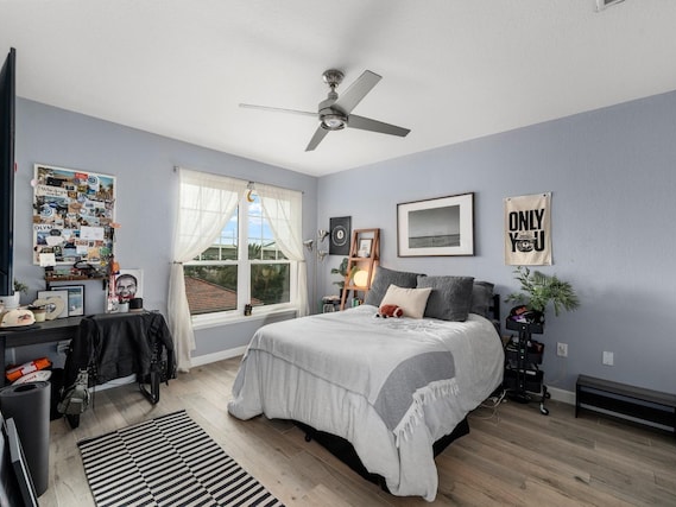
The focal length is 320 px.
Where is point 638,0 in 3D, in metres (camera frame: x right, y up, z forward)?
(1.50, 1.26, 1.56)

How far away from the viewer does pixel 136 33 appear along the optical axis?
1954 millimetres

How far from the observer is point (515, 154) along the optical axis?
10.5ft

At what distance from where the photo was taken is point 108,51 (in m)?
2.12

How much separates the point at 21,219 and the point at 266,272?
252 cm

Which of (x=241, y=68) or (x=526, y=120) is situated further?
(x=526, y=120)

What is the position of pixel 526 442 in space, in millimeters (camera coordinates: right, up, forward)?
(1335, -1330, 2239)

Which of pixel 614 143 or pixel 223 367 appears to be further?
pixel 223 367

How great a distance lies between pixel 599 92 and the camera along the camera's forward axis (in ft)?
8.04

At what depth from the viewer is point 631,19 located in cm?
169

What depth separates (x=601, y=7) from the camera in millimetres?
1460

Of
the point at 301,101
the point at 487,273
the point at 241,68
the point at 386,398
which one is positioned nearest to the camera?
the point at 386,398

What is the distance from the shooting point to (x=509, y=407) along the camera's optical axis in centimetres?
276

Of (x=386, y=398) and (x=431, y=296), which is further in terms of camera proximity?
(x=431, y=296)

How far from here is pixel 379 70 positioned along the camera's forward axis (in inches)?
88.7

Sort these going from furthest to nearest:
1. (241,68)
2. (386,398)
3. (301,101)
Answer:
(301,101), (241,68), (386,398)

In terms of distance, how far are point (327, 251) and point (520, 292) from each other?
9.22ft

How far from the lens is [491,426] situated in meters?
2.45

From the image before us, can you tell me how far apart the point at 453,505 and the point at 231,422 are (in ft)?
5.51

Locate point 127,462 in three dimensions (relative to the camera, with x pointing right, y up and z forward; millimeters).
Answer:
(-1298, -1297, 2063)

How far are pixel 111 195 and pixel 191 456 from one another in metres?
2.49

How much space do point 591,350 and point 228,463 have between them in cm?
300

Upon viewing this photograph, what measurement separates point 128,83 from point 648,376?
4630 millimetres
